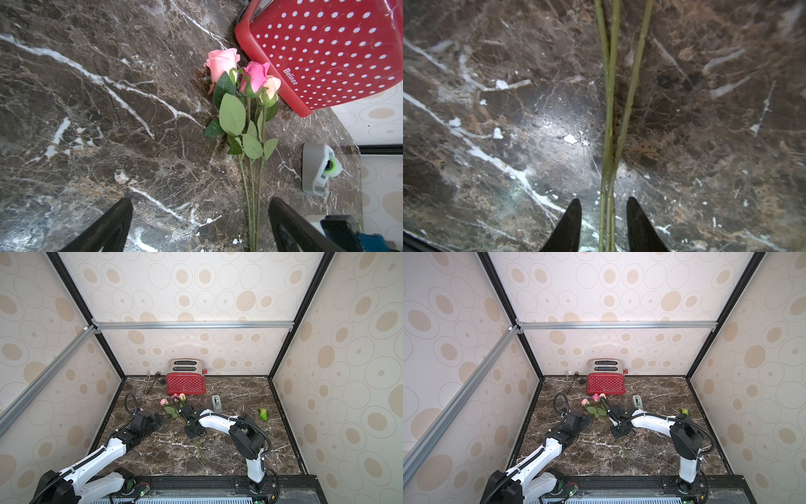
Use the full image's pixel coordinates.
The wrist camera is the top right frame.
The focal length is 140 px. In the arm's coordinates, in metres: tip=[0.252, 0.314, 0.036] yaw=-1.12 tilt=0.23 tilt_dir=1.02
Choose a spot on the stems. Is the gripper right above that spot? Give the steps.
Stems: pixel (610, 87)
Going straight down, the gripper lands at: (608, 181)
Error right in the picture ≈ 0.001 m
Error up in the picture ≈ 0.071 m
Picture right, in the arm's axes = (cos(yaw), sin(yaw)) = (cos(-1.12), sin(-1.12)) = (0.436, -0.900)
Picture up, in the arm's axes = (-sin(yaw), cos(yaw)) = (0.900, 0.436)
Move = error right × picture right + error up × picture up = 0.001 × (0.436, -0.900) + 0.071 × (0.900, 0.436) = (0.064, 0.030) m
New position = tip + move = (0.252, 0.314) + (0.064, 0.030) = (0.316, 0.344) m
Distance to move = √(0.064² + 0.030²) = 0.071 m
Lined up (within 0.02 m)? 0.071 ≥ 0.02, so no
